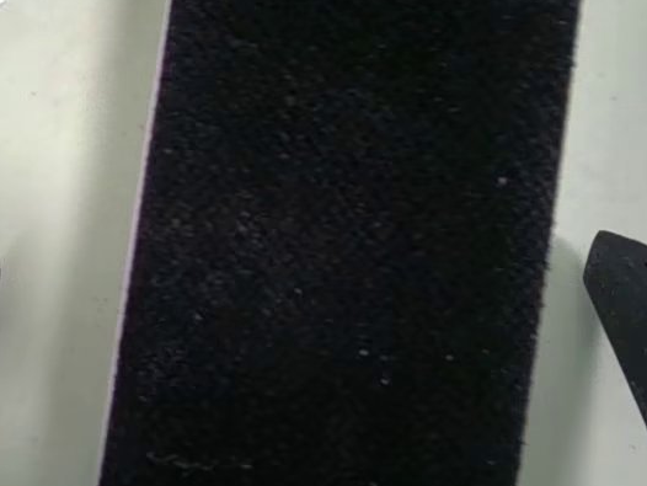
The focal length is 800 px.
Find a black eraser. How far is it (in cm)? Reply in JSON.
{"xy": [347, 265], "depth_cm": 10.6}
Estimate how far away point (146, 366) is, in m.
0.11
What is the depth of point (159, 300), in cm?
10.8
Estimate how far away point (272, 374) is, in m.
0.11
